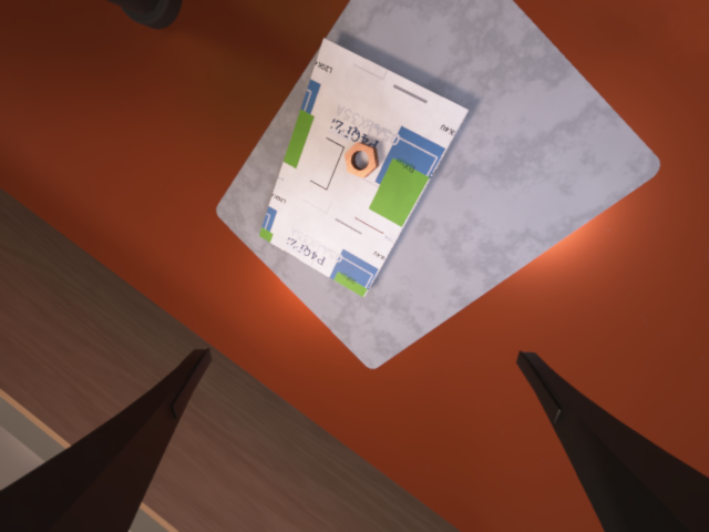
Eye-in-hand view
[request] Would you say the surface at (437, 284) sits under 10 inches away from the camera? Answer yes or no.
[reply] no
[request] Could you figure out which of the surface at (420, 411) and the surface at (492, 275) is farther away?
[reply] the surface at (420, 411)
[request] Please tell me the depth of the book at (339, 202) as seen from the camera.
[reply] 15.0 inches
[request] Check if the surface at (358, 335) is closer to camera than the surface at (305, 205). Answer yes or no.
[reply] no
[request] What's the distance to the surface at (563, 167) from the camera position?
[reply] 12.7 inches
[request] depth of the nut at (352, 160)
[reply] 13.7 inches
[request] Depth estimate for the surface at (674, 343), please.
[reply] 13.6 inches
